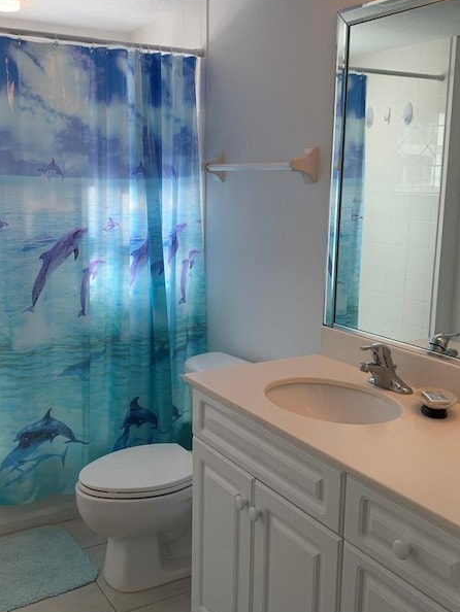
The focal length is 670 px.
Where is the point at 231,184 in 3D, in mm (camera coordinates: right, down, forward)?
(6, -527, 2902)

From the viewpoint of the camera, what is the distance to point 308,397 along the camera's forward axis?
2.06m

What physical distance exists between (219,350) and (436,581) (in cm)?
192

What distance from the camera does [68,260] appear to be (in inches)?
108

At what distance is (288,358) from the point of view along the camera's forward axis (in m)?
2.53

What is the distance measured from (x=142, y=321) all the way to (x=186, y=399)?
1.48 feet

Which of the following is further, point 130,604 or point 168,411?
point 168,411

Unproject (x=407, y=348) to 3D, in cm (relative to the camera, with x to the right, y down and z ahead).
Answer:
(54, 13, 204)

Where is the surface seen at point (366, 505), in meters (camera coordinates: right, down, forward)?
(0.29, 0.43, 1.44)

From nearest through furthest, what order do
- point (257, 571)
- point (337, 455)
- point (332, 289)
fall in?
point (337, 455) < point (257, 571) < point (332, 289)

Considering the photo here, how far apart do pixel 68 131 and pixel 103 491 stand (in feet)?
4.70

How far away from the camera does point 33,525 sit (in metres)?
2.92

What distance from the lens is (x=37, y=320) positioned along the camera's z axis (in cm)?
274

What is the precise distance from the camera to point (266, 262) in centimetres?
271

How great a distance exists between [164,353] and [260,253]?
67 cm

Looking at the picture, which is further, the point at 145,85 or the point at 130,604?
the point at 145,85

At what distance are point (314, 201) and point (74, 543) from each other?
5.66 feet

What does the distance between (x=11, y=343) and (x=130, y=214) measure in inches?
29.2

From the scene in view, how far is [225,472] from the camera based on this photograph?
76.7 inches

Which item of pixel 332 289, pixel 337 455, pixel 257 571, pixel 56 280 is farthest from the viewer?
pixel 56 280

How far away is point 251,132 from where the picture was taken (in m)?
2.74

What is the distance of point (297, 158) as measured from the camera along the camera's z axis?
2.41m

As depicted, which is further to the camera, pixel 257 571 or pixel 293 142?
pixel 293 142
